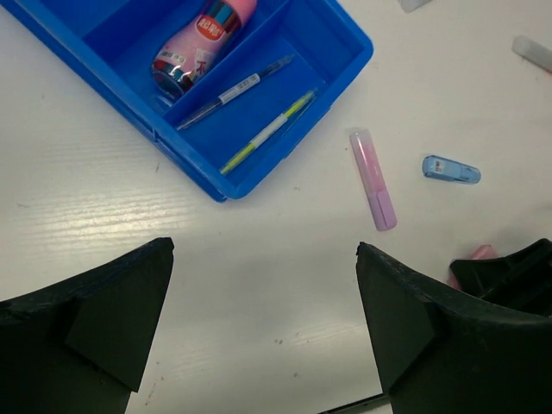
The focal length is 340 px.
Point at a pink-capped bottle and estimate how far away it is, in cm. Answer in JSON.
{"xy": [185, 59], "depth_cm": 28.8}
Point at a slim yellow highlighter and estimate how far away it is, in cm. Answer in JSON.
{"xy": [280, 121], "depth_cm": 34.8}
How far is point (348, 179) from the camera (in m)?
0.384
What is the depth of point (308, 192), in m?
0.368
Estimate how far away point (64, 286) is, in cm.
9.0
